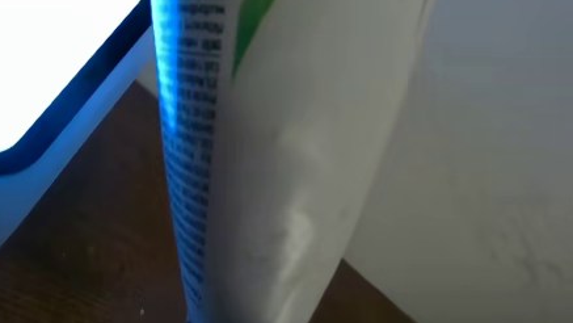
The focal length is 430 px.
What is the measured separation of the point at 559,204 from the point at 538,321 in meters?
0.205

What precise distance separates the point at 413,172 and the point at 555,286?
0.191 metres

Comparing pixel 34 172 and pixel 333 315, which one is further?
pixel 333 315

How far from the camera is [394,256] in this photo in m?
0.362

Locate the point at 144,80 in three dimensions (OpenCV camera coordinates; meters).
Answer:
(-0.079, -0.045, 0.232)

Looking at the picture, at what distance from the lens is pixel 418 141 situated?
0.816 ft

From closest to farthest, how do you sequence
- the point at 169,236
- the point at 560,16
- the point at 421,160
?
the point at 560,16 < the point at 169,236 < the point at 421,160

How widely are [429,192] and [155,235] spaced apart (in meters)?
0.175

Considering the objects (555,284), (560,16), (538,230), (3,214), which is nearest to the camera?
(3,214)

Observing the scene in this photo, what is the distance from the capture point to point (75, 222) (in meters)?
0.184

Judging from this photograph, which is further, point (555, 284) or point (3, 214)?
point (555, 284)

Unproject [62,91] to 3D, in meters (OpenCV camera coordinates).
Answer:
(-0.064, -0.020, 0.117)

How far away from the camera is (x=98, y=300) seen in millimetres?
184

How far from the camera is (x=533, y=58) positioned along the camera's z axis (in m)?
0.200

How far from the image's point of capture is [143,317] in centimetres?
20.2

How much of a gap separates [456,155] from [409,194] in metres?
0.046

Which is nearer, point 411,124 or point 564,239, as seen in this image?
point 411,124

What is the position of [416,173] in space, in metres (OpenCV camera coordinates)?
(0.079, 0.008, 0.272)

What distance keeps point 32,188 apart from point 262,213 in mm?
85

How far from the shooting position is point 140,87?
23.9cm

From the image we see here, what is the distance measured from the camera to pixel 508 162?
0.833 ft

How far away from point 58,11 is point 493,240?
0.311 meters

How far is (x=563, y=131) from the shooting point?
23.1 centimetres
